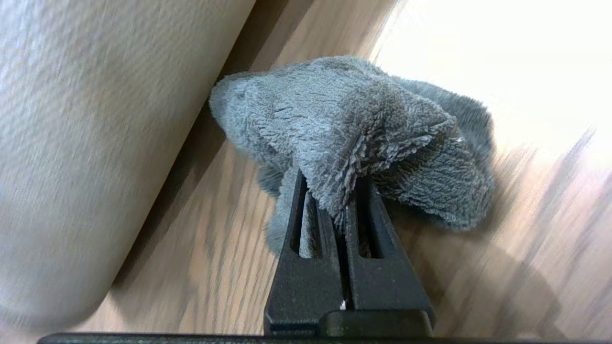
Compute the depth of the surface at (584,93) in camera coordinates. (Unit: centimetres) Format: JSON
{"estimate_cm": 11.6}

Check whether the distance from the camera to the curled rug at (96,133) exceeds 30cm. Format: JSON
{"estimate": false}

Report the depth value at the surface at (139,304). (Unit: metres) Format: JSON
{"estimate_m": 0.306}

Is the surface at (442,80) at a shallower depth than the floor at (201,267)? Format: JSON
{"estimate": true}

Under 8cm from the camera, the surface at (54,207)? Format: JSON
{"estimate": false}

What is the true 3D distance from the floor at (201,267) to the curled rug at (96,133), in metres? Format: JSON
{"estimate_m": 0.134}

